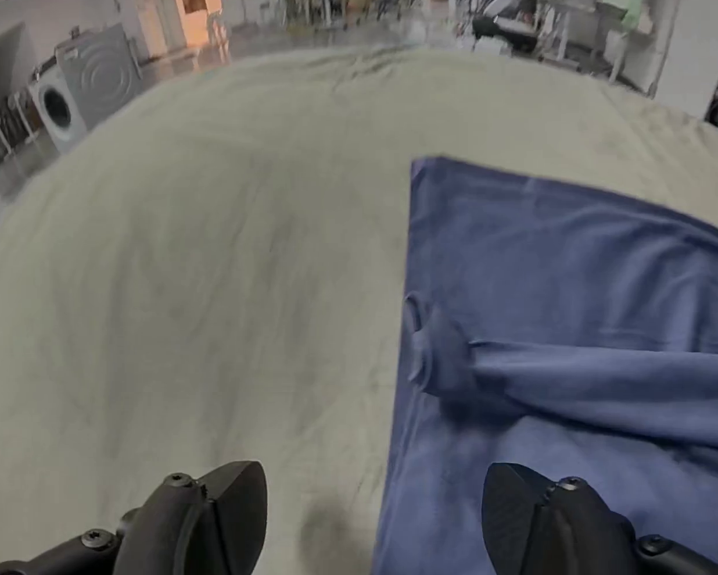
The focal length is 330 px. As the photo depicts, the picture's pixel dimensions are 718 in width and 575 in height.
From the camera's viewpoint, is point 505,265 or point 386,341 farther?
point 505,265

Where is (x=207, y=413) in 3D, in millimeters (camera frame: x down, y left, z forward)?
(61, 77, 147)

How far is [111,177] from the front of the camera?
0.35 meters

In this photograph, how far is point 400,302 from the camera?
181 mm

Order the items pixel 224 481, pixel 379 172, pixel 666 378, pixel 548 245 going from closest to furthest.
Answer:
pixel 224 481, pixel 666 378, pixel 548 245, pixel 379 172

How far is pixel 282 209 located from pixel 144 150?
12.18 inches

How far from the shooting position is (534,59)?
8.471 ft

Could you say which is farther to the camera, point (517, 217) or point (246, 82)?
point (246, 82)

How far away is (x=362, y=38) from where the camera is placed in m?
3.27

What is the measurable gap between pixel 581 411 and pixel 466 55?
2.427 feet

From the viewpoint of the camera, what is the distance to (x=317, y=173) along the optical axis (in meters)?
0.27

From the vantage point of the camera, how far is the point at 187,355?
16.8 centimetres

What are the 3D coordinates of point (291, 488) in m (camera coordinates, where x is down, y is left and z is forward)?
(0.086, 0.030, 0.123)

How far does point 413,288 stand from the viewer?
0.610ft

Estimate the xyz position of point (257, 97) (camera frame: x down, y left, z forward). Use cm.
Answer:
(-29.5, 15.7, 44.8)

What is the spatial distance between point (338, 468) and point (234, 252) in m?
0.16

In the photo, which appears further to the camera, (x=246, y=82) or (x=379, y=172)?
(x=246, y=82)

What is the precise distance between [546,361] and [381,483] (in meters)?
0.10

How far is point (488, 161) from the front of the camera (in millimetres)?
276

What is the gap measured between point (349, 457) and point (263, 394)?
0.172 ft

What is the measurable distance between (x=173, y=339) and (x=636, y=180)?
0.45 meters

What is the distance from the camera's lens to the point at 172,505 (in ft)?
0.20

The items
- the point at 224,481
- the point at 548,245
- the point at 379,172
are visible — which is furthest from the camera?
the point at 379,172
